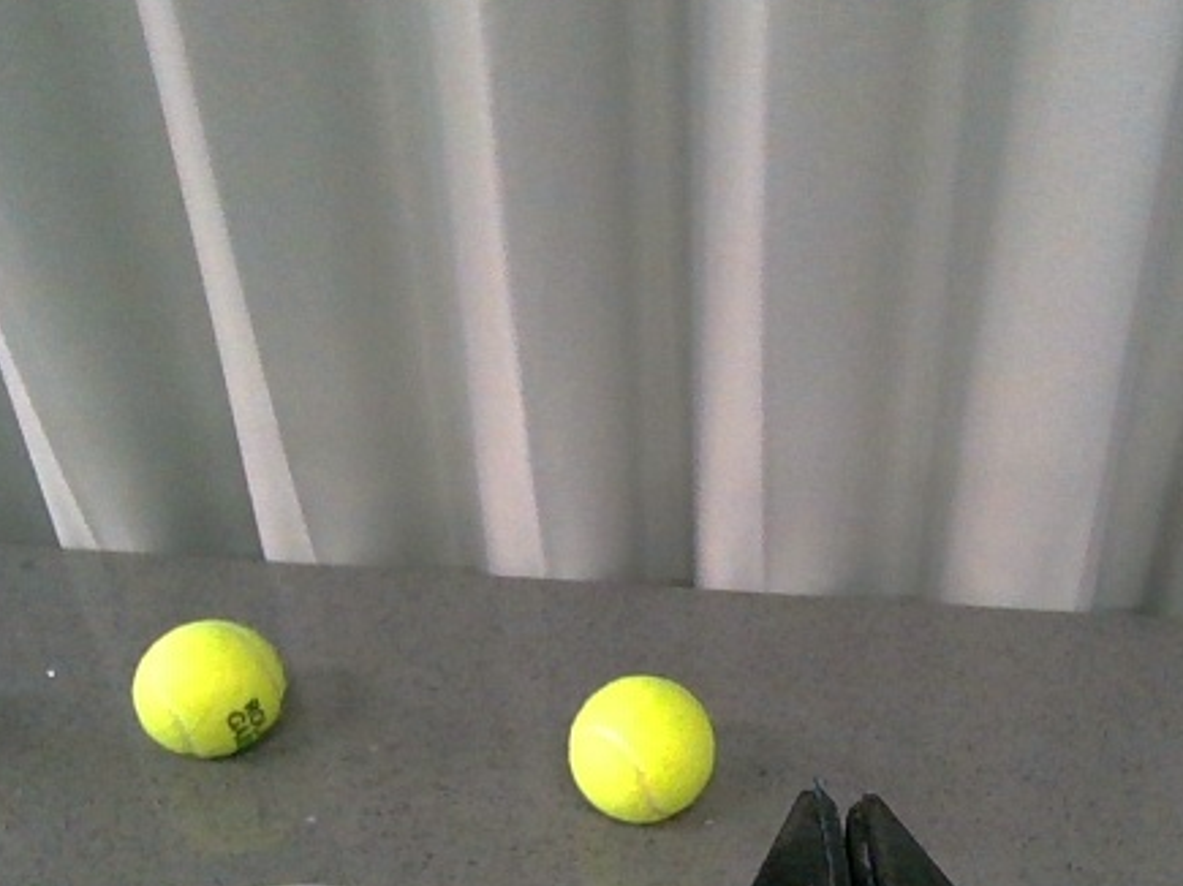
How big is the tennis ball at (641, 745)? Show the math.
Physical size ≈ 6.7 cm
Opposite edges: (641, 675), (641, 822)
Size in the image = 822 - 675 = 147 px
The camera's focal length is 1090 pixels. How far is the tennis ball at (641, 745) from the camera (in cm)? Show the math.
Depth = focal length × physical size / size in the image = 1090 × 6.7 / 147 = 49.7 cm
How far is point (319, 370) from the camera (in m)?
0.659
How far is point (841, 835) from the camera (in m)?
0.091
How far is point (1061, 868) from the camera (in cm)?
49.6
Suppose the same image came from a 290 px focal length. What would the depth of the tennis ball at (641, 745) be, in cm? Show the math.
Depth = focal length × physical size / size in the image = 290 × 6.7 / 147 = 13.2 cm
